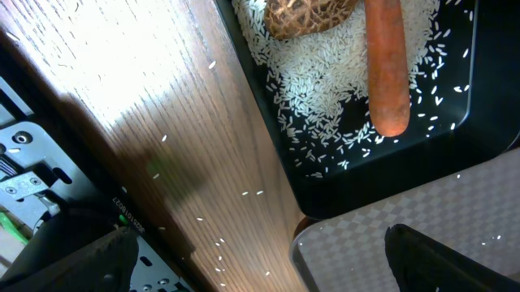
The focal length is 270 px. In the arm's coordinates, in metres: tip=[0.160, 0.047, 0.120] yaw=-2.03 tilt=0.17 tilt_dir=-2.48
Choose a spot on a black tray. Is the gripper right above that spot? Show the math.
Black tray: at (405, 163)
Where the gripper would land: (235, 105)
Error right in the picture ≈ 0.155 m
Error up in the picture ≈ -0.058 m
Picture right, in the arm's axes = (cos(yaw), sin(yaw)) = (cos(-2.03), sin(-2.03)) = (-0.443, -0.896)
Picture up, in the arm's axes = (-sin(yaw), cos(yaw)) = (0.896, -0.443)
Move = error right * picture right + error up * picture up = 0.155 * (-0.443, -0.896) + (-0.058) * (0.896, -0.443) = (-0.121, -0.113) m
Target = tip + move = (0.160, 0.047) + (-0.121, -0.113) = (0.039, -0.066) m
Length of the move = sqrt((-0.121)^2 + (-0.113)^2) = 0.166 m
Lined up (within 0.02 m)? 0.166 >= 0.02, so no
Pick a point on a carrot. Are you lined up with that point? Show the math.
Carrot: at (388, 97)
Where the gripper would land: (235, 105)
Error right in the picture ≈ 0.108 m
Error up in the picture ≈ 0.013 m
Picture right, in the arm's axes = (cos(yaw), sin(yaw)) = (cos(-2.03), sin(-2.03)) = (-0.443, -0.896)
Picture up, in the arm's axes = (-sin(yaw), cos(yaw)) = (0.896, -0.443)
Move = error right * picture right + error up * picture up = 0.108 * (-0.443, -0.896) + 0.013 * (0.896, -0.443) = (-0.036, -0.103) m
Target = tip + move = (0.160, 0.047) + (-0.036, -0.103) = (0.124, -0.056) m
Length of the move = sqrt((-0.036)^2 + (-0.103)^2) = 0.109 m
Lined up (within 0.02 m)? 0.109 >= 0.02, so no
